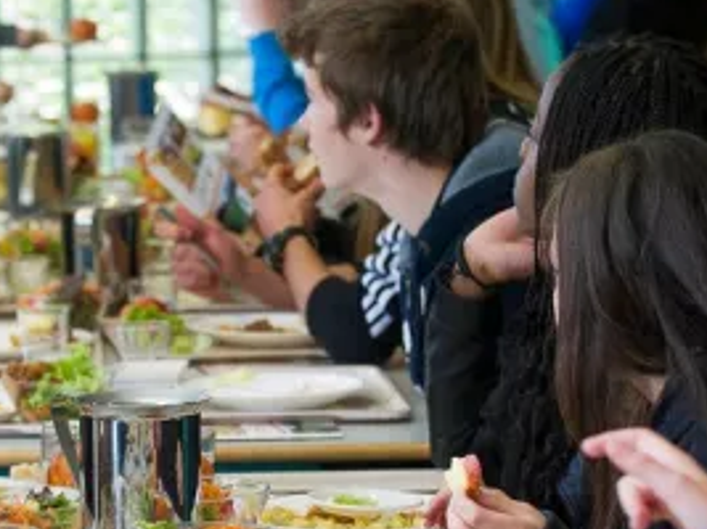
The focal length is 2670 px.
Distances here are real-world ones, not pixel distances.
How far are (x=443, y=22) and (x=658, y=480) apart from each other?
2.62 meters

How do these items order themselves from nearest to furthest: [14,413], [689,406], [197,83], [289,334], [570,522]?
[689,406]
[570,522]
[14,413]
[289,334]
[197,83]

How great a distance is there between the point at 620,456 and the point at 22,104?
9.59m

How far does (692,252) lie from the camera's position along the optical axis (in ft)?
9.01

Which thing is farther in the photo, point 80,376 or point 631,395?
point 80,376

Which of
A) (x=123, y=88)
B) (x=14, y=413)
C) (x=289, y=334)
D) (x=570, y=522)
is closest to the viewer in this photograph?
(x=570, y=522)

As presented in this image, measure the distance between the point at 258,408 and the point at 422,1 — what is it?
755mm

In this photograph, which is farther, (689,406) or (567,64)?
(567,64)

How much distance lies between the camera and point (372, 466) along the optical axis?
413cm

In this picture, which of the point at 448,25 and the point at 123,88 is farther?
the point at 123,88

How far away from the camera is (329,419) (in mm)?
4265

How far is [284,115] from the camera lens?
7080mm

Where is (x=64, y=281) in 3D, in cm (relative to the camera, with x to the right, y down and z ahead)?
(-59, 3, 546)

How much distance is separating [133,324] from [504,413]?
1142mm

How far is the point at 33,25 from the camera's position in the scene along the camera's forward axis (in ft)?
38.0

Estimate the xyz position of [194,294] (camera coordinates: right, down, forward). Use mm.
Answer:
(-350, 67, 5871)

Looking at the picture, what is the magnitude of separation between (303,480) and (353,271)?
2.03 metres

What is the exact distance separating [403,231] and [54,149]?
245 cm

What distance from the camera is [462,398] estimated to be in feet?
13.1

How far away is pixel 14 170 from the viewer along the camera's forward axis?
7.02 metres

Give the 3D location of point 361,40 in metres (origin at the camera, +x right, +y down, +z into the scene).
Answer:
(0.01, -0.38, 4.51)

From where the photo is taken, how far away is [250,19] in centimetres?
776

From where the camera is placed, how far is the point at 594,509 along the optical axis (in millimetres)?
3150
